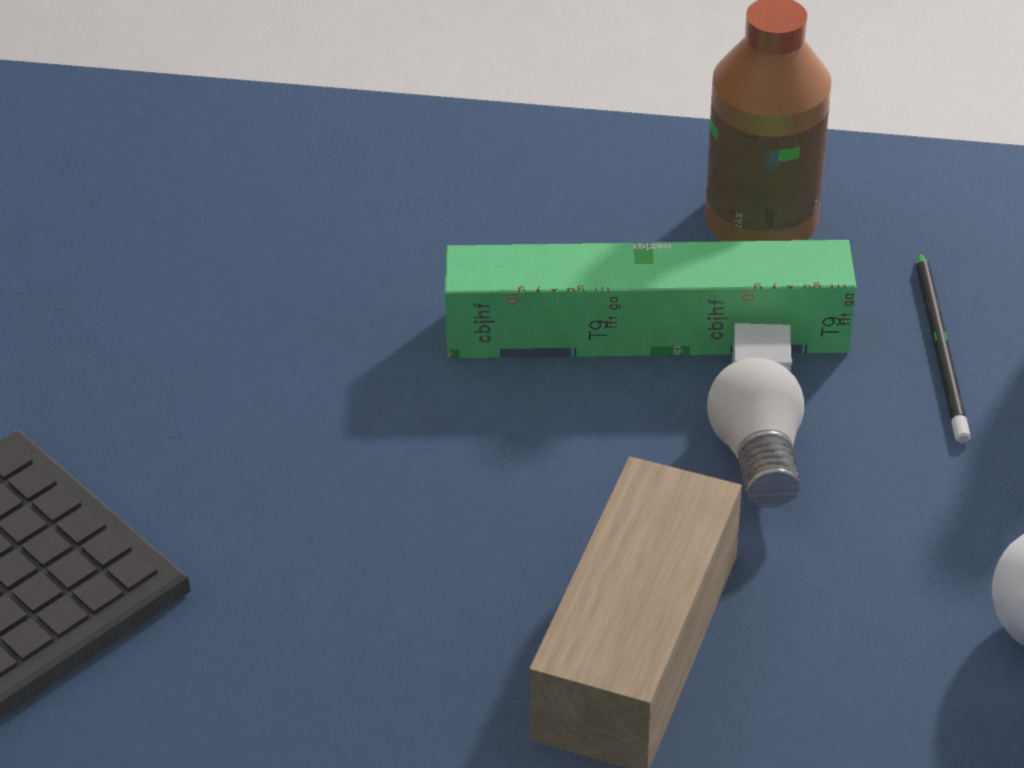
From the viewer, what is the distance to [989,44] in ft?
7.904

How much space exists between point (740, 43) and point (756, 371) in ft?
0.590

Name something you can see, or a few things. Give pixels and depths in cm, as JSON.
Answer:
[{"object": "pen", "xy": [942, 351], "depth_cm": 118.8}, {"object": "bulb", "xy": [760, 426], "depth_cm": 111.2}]

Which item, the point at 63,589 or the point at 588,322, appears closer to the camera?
the point at 63,589

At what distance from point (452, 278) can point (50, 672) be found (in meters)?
0.276

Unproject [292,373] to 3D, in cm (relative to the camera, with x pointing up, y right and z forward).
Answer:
(0.5, -10.8, 119.3)

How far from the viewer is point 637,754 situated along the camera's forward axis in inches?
39.74

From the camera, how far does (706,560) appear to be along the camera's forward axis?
1038 mm

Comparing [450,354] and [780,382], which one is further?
[450,354]

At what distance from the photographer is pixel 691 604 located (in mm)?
1020

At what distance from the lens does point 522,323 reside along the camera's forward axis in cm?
118.2

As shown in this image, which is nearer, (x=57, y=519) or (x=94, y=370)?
(x=57, y=519)

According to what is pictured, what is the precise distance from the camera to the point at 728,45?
241.4cm

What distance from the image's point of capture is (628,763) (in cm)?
101.6

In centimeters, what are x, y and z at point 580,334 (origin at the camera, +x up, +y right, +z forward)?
(2.4, 3.4, 118.8)

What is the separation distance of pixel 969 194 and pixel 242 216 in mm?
384

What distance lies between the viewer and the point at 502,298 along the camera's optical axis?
1.171m

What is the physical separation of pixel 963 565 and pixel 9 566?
42.8 centimetres
